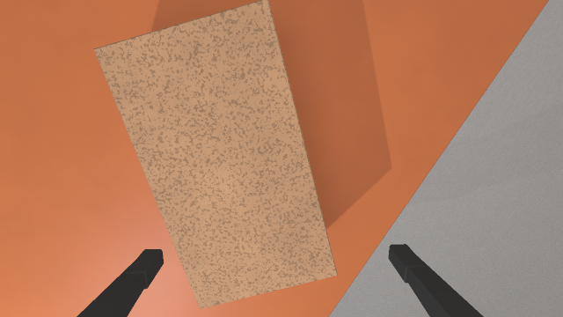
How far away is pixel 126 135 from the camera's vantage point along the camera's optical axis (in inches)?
10.36

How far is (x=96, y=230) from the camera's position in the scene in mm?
286

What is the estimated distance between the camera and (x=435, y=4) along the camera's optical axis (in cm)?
24.1

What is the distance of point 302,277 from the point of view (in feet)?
0.73

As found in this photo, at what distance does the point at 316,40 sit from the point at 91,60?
0.20m

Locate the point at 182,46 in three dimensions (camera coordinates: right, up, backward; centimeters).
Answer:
(-6.5, 7.3, -17.9)

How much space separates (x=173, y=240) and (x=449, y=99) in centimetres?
27.5

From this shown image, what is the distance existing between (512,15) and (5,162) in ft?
1.61

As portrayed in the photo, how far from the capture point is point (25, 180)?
27.2cm

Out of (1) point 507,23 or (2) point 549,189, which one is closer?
(1) point 507,23

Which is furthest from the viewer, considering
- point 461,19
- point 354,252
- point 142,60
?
point 354,252

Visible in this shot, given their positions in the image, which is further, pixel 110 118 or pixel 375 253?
pixel 375 253

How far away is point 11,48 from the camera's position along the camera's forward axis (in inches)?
9.56

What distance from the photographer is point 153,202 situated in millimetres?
280

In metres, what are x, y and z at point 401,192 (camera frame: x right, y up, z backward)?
(0.124, -0.035, -0.283)

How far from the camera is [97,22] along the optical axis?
0.24 m

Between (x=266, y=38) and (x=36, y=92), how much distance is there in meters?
0.23
